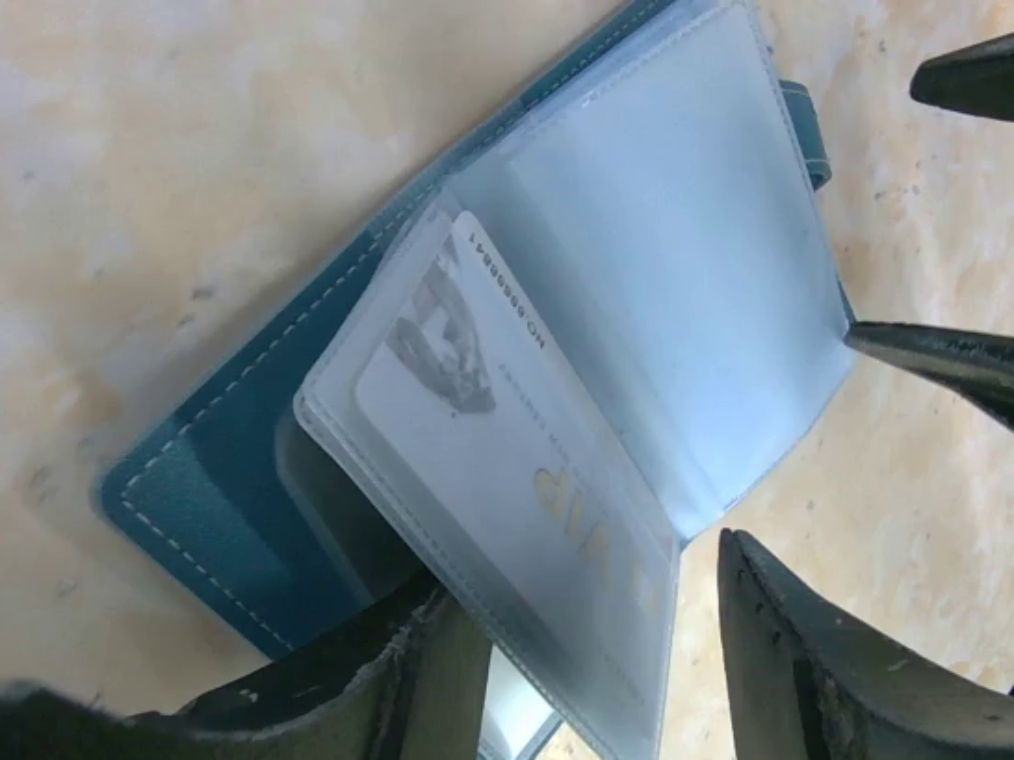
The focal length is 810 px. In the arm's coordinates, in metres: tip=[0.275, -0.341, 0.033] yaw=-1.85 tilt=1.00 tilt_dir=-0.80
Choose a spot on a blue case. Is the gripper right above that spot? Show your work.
Blue case: pixel (227, 493)
Where the gripper would land: (603, 550)
Gap right in the picture ≈ -0.061 m
Gap up in the picture ≈ 0.013 m
Picture right, in the arm's axes = (cos(yaw), sin(yaw)) = (cos(-1.85), sin(-1.85)) = (-0.276, -0.961)
Picture up, in the arm's axes = (-sin(yaw), cos(yaw)) = (0.961, -0.276)
Move = gap right · picture right + gap up · picture up = -0.061 · (-0.276, -0.961) + 0.013 · (0.961, -0.276) = (0.029, 0.055) m
Target = tip + move = (0.275, -0.341) + (0.029, 0.055) = (0.304, -0.286) m
Length of the move = √(0.029² + 0.055²) = 0.062 m
Lined up (within 0.02 m)? 0.062 ≥ 0.02, so no
